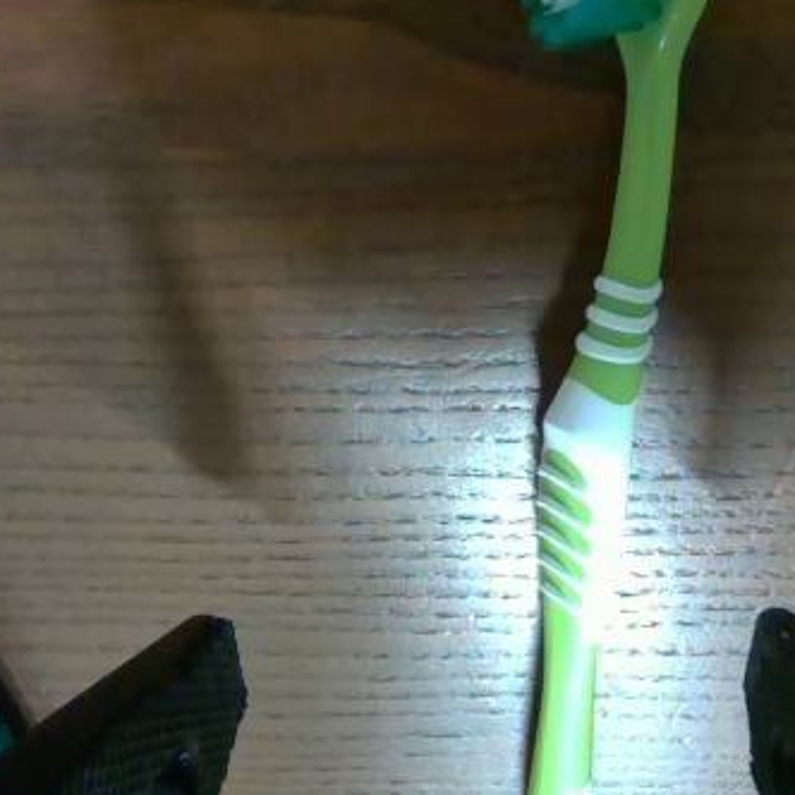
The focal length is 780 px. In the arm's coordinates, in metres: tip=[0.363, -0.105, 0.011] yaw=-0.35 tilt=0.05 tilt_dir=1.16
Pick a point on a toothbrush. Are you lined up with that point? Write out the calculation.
Toothbrush: pixel (599, 427)
Spot straight below the gripper: (465, 549)
Offset right in the image ≈ 0.017 m
Offset up in the image ≈ 0.024 m
Image right, in the arm's axes = (cos(yaw), sin(yaw)) = (cos(-0.35), sin(-0.35)) = (0.939, -0.343)
Image up, in the arm's axes = (-sin(yaw), cos(yaw)) = (0.343, 0.939)
Move = offset right × image right + offset up × image up = 0.017 × (0.939, -0.343) + 0.024 × (0.343, 0.939) = (0.024, 0.017) m
New position = tip + move = (0.363, -0.105) + (0.024, 0.017) = (0.387, -0.088) m
Distance to move = √(0.024² + 0.017²) = 0.029 m
Lined up (within 0.02 m)? 0.029 ≥ 0.02, so no
